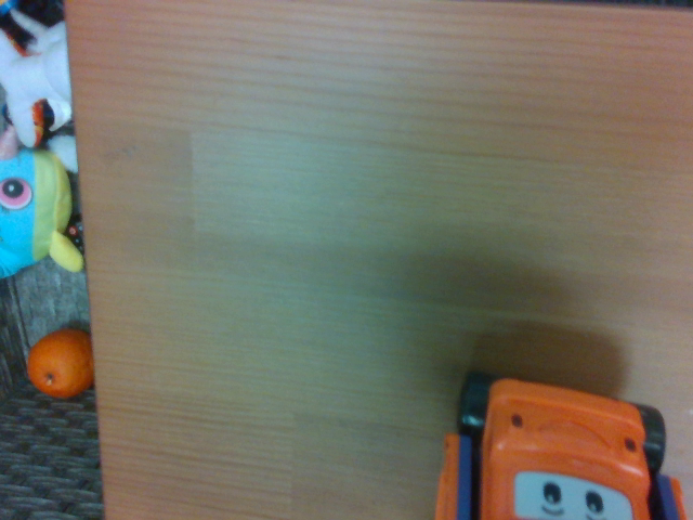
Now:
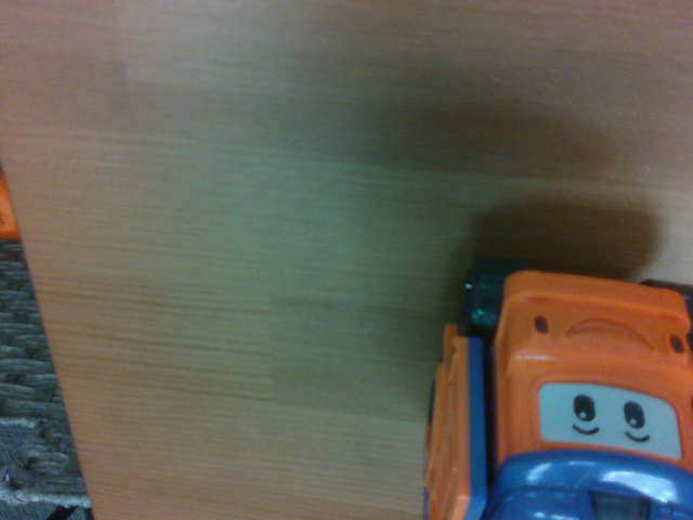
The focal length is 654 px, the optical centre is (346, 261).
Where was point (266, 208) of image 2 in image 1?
[294, 333]
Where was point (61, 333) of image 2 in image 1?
[113, 447]
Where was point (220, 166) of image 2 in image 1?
[259, 298]
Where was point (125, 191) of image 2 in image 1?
[182, 318]
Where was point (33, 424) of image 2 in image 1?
out of view
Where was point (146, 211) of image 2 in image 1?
[198, 335]
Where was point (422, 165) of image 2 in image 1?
[419, 298]
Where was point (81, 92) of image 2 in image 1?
[160, 240]
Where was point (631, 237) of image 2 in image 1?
[598, 364]
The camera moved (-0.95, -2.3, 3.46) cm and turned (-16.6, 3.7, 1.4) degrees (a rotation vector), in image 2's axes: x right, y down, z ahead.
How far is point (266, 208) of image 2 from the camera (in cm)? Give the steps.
In image 1: (294, 333)
Lens distortion: small
Corrected for the turn = (294, 333) rotated by (16.6, -3.7, -1.4) degrees = (250, 144)
Shift in y = 144 - 208 = -64 px
Pixels from centre = 144 - 261 = -117 px
Depth = (focal length * move down - pixels from centre * move ahead) / shift = (654 * (-2.3) - (-117) * 3.46) / (-64) = (-1504.2 - (-404.82)) / (-64) = -1099.38 / (-64) = 17.2 cm
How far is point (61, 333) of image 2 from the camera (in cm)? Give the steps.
In image 1: (113, 447)
Lens distortion: small
Corrected for the turn = (113, 447) rotated by (16.6, -3.7, -1.4) degrees = (77, 261)
Shift in y = 261 - 333 = -72 px
Pixels from centre = 261 - 261 = 0 px
Depth = (focal length * move down - pixels from centre * move ahead) / shift = (654 * (-2.3) - 0 * 3.46) / (-72) = (-1504.2 - 0) / (-72) = -1504.2 / (-72) = 20.9 cm
